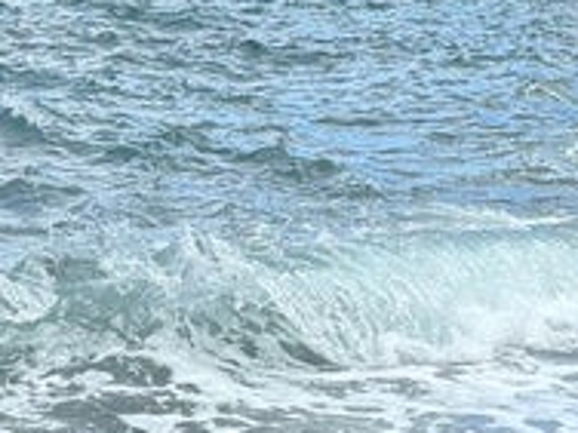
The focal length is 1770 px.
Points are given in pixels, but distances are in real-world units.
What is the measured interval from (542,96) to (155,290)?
1087 centimetres

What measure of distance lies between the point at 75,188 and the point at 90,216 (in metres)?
1.19

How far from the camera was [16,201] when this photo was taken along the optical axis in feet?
46.2

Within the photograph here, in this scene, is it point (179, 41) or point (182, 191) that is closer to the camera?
point (182, 191)

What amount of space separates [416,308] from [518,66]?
14014 mm

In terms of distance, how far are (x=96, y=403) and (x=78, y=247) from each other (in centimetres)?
356

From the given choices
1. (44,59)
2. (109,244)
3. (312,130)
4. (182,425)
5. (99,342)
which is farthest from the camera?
(44,59)

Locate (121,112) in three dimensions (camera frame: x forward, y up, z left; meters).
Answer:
(19.21, 1.14, 1.82)

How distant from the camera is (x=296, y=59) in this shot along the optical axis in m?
25.8

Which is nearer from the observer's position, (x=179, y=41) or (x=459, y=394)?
(x=459, y=394)

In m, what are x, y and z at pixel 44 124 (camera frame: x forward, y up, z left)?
(17.78, 0.93, 2.47)

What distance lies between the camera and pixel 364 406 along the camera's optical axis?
877cm

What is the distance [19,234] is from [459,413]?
507 cm

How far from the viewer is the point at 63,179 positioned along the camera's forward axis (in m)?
15.1

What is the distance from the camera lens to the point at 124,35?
1122 inches

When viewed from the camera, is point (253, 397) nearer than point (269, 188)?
Yes

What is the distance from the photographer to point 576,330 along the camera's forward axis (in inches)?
417

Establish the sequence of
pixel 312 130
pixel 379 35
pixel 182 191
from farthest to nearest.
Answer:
pixel 379 35 → pixel 312 130 → pixel 182 191

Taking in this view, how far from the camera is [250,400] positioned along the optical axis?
29.3 ft

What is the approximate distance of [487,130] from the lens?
60.0ft

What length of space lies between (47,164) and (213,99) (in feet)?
16.8

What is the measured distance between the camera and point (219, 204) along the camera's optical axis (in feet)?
46.7

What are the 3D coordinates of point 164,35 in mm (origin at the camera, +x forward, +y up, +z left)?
(28809, 2960, 2032)
